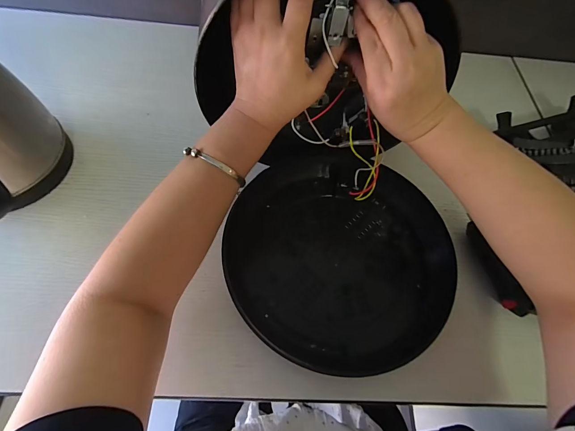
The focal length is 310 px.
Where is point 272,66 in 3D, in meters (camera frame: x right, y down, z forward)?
(-0.012, -0.125, 0.257)

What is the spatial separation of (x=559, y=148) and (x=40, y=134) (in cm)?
69.9

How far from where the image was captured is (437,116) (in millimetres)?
280

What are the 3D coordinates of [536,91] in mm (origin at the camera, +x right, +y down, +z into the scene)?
(473, -235, 582)

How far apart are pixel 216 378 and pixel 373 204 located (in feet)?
0.909

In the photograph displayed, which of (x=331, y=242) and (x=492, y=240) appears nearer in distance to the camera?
(x=492, y=240)

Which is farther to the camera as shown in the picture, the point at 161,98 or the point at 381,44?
the point at 161,98

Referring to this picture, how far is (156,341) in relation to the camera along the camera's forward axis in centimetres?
24.6

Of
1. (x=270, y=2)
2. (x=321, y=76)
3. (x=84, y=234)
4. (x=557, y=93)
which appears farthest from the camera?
(x=557, y=93)

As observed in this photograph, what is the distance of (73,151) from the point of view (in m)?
0.419

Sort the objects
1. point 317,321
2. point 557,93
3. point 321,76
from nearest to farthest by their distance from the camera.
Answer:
1. point 321,76
2. point 317,321
3. point 557,93

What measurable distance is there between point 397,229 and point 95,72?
1.833 ft

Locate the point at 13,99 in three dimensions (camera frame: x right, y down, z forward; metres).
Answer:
(-0.295, -0.124, 0.330)

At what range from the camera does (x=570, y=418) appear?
210 millimetres

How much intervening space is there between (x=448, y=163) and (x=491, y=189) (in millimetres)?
42

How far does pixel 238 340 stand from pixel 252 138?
0.215 metres

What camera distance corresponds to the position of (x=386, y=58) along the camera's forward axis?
24.9cm

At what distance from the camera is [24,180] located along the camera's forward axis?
1.149 ft

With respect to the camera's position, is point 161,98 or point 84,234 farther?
point 161,98

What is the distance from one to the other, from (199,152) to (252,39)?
0.106 m

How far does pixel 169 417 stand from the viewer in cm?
50.8

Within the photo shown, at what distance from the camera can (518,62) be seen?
2.040 feet

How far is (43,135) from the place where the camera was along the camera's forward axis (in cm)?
36.2
